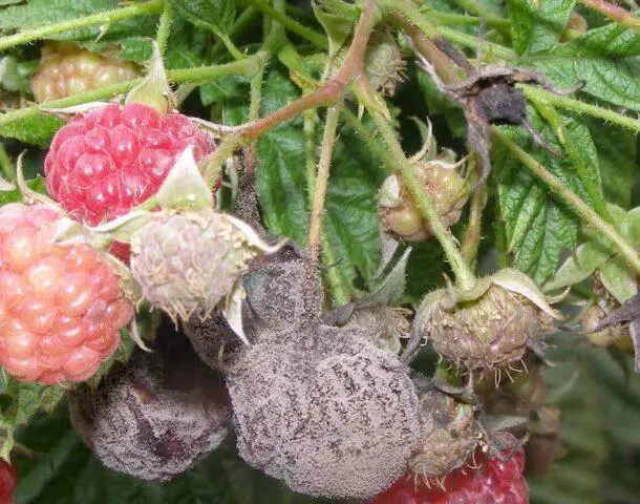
How wide must the gripper open to fit around the gray moldy raspberry at column 325, row 412 (cm)? Just the number.
2.2
I'd like the real length of the pink unripe raspberry at column 77, row 71, please. (Unit: cm) Just the number.
1.5
longest dimension the hairy stem at column 416, row 186
(Unit: cm) Just the number.
2.8
What's the distance from my viewpoint to the ripe red raspberry at column 118, row 158 (cm)? Just the number.
17.6
